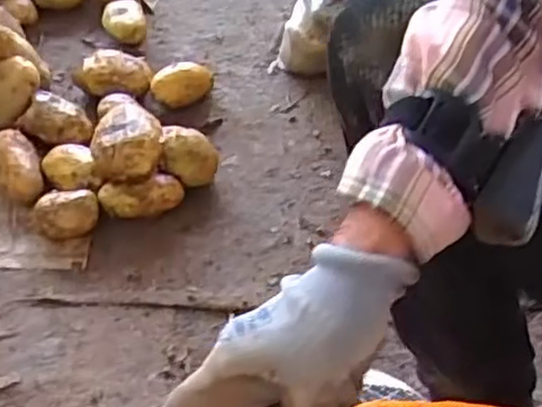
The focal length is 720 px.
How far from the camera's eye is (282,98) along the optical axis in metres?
1.02

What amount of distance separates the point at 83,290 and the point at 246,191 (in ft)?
0.75

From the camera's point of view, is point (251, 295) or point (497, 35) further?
point (251, 295)

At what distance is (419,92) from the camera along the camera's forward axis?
1.293 feet

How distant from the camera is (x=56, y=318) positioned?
77.1 cm

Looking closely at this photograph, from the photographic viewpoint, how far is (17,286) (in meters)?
0.80

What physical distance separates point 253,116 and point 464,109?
0.63m

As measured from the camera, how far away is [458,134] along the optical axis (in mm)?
382

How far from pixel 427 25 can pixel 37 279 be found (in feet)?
1.83

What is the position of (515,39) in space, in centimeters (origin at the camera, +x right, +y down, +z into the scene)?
(13.3, -8.9, 38.8)

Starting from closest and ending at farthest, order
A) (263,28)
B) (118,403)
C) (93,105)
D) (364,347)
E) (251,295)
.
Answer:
(364,347), (118,403), (251,295), (93,105), (263,28)

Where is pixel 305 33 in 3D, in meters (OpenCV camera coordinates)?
(0.047, -0.235, 0.994)

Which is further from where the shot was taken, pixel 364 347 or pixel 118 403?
pixel 118 403

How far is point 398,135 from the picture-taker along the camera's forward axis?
37.9cm

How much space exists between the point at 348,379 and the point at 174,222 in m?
0.53

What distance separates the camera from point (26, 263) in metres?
0.82

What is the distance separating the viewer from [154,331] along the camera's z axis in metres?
0.76

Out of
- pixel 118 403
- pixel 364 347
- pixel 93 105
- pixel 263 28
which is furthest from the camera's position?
pixel 263 28

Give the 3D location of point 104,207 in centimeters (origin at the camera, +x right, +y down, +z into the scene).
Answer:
(-19.1, 0.5, 83.7)

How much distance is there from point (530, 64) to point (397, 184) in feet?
0.35

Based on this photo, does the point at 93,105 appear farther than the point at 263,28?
No

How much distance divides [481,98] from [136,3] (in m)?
0.83

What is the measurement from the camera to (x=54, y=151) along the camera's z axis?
34.59 inches
